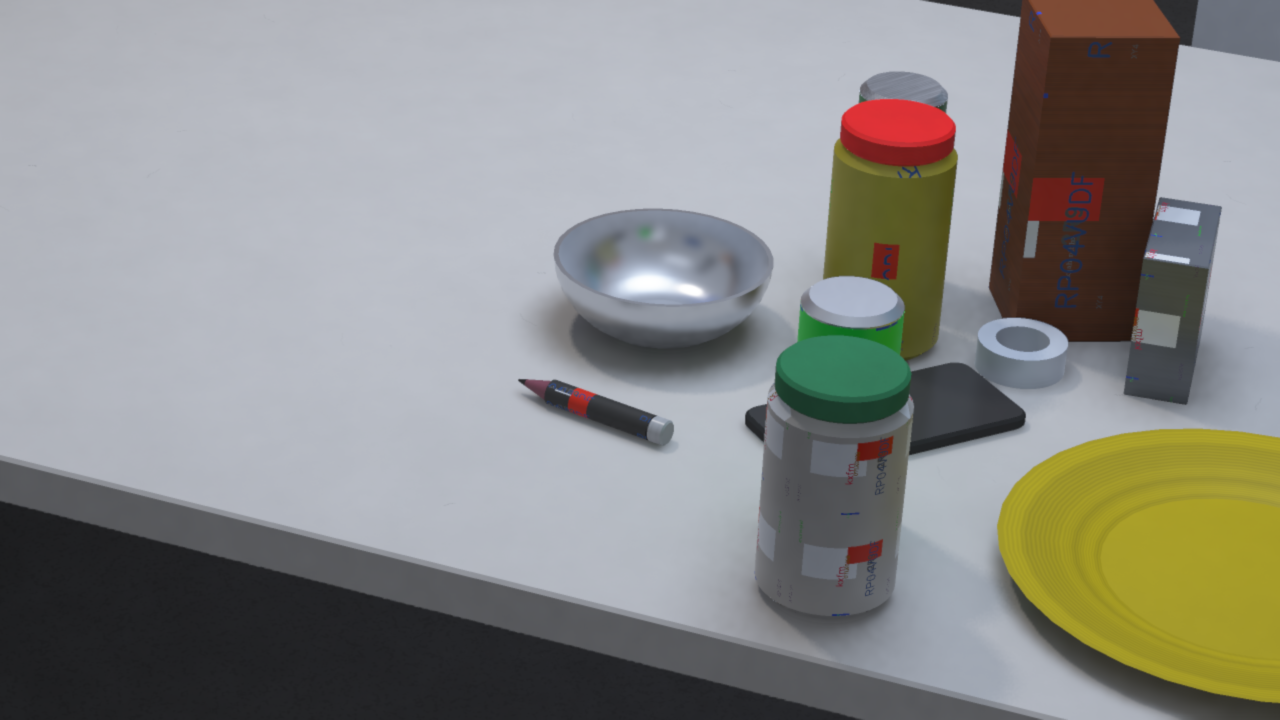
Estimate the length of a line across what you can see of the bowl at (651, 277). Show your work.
Physical size ≈ 12.4 cm
Edge pixels: (556, 272), (768, 284)
Size in the image = √((768 − 556)² + (284 − 272)²) = 212 px
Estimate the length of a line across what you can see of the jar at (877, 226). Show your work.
Physical size ≈ 7.1 cm
Edge pixels: (828, 221), (949, 234)
Size in the image = √((949 − 828)² + (234 − 221)²) = 122 px
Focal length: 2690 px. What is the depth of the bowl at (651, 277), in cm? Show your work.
Distance = focal length × physical size ÷ size in the image = 2690 × 12.4 ÷ 212 = 157.3 cm
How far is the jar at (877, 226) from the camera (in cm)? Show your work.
Distance = focal length × physical size ÷ size in the image = 2690 × 7.1 ÷ 122 = 156.5 cm
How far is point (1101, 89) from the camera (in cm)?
154.4
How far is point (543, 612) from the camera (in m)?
1.367
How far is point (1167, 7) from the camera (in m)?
3.857
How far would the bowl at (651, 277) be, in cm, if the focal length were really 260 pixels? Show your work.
Distance = focal length × physical size ÷ size in the image = 260 × 12.4 ÷ 212 = 15.2 cm
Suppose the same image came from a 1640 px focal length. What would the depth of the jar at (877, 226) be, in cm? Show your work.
Distance = focal length × physical size ÷ size in the image = 1640 × 7.1 ÷ 122 = 95.4 cm
